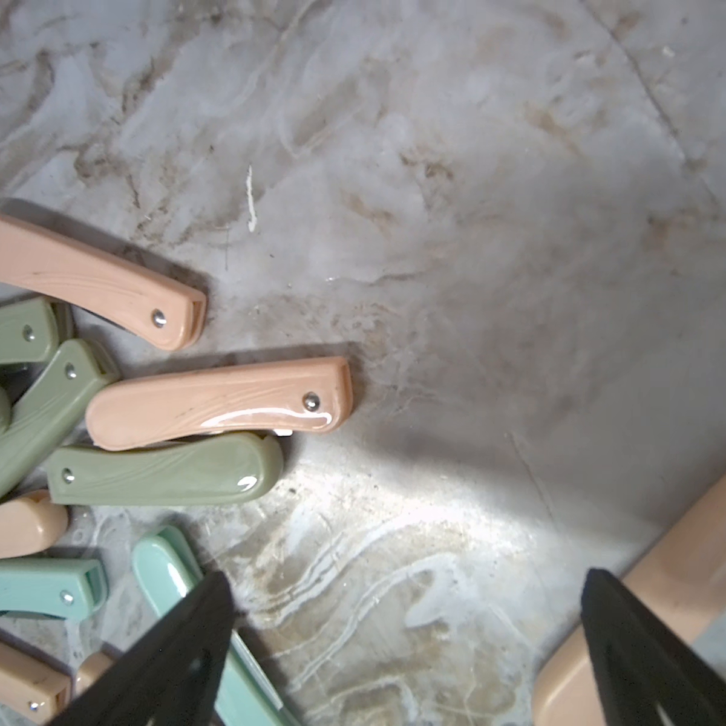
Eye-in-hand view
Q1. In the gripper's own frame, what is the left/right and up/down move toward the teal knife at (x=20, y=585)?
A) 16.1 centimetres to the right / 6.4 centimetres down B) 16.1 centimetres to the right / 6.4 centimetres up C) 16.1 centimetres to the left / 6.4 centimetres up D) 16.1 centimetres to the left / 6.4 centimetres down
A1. D

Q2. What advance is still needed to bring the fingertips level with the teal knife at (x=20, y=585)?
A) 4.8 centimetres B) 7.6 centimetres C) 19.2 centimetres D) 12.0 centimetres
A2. A

